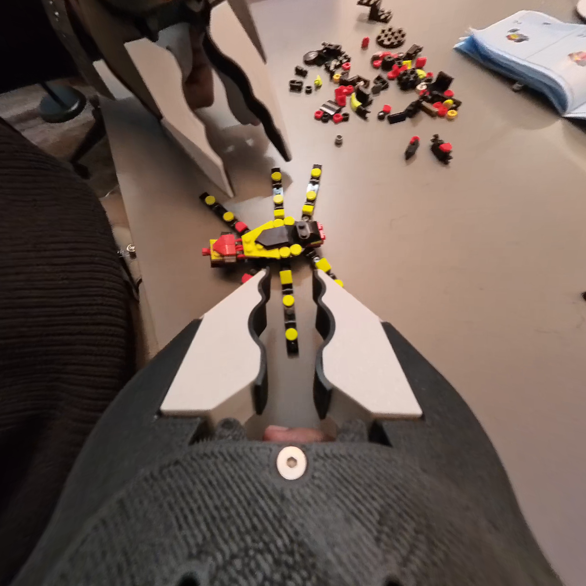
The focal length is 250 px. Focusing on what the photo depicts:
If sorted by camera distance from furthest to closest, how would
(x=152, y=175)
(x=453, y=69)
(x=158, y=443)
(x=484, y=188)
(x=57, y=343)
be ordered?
(x=453, y=69) → (x=152, y=175) → (x=484, y=188) → (x=57, y=343) → (x=158, y=443)

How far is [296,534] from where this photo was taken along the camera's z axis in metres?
0.041

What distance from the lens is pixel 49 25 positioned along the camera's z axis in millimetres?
214

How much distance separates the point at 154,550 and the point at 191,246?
19.2 cm

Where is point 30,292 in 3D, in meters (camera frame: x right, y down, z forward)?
(-0.163, 0.000, 0.153)

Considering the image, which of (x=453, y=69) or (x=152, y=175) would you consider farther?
(x=453, y=69)

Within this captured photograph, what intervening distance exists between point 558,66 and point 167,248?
382mm

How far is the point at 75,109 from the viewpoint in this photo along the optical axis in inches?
51.91

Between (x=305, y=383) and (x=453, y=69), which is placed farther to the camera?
(x=453, y=69)

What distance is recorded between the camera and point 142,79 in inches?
6.06

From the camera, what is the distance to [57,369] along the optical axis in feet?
0.500

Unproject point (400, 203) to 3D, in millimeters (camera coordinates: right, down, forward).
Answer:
(90, -75, 205)

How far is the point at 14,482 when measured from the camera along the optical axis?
136 mm

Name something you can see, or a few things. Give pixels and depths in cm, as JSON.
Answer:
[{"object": "spider", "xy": [276, 242], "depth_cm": 17.3}, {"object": "blue instruction booklet", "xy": [536, 54], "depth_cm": 23.3}]

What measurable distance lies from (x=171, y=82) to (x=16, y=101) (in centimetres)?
219.3

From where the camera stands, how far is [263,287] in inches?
4.68

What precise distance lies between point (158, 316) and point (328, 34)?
36.4 centimetres

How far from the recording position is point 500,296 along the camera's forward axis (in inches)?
6.83
